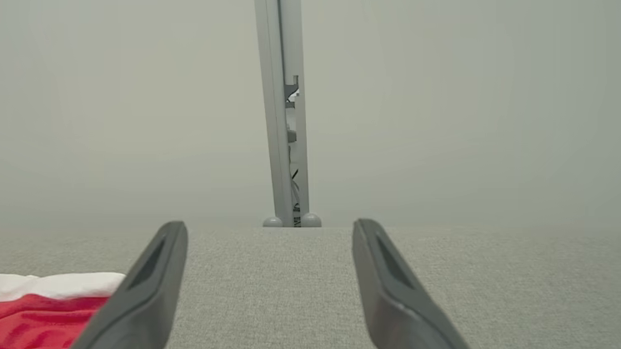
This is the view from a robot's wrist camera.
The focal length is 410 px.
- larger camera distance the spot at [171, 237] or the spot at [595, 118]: The spot at [595, 118].
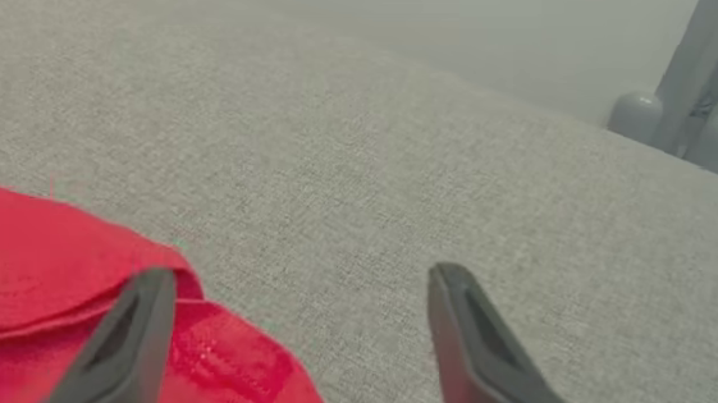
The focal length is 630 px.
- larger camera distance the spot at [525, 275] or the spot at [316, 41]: The spot at [316, 41].
